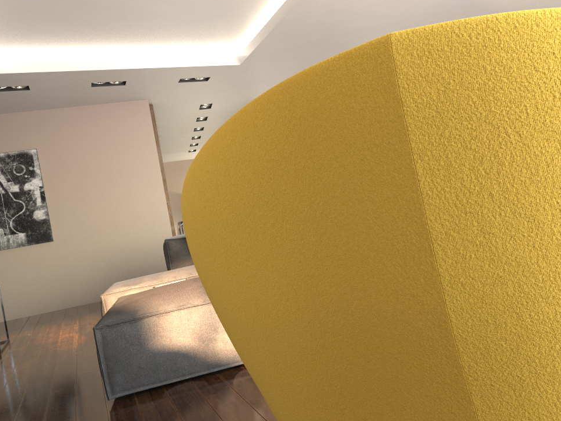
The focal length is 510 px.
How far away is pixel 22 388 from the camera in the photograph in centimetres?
323

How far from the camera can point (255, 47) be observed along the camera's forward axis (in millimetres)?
5507

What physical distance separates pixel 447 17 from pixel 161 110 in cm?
437

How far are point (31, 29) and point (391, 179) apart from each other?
4852 mm

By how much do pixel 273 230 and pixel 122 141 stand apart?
254 inches

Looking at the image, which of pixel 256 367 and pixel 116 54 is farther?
pixel 116 54

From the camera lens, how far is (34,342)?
4726 mm

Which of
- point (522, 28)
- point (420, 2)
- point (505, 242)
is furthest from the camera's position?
point (420, 2)

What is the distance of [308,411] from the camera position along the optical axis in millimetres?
1066

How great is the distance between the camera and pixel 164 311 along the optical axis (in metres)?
2.61

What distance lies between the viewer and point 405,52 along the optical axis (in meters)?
0.71

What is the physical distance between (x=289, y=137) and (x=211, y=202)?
0.26m

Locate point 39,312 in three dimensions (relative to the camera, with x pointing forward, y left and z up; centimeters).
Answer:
(673, 294, -125)

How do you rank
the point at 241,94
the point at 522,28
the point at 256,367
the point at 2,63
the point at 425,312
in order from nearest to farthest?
the point at 522,28 → the point at 425,312 → the point at 256,367 → the point at 2,63 → the point at 241,94

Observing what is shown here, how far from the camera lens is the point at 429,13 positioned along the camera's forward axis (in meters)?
5.14

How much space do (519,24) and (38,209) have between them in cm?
691

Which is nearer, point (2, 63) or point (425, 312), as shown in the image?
point (425, 312)

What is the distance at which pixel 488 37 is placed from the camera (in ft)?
2.18

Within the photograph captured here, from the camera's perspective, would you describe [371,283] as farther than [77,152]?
No

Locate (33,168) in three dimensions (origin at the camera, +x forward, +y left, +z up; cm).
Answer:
(673, 303, 52)

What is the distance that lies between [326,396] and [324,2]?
4123 mm

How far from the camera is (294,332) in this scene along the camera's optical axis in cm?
98

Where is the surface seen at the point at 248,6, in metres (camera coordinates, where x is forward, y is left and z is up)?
(4.84, 0.29, 1.91)
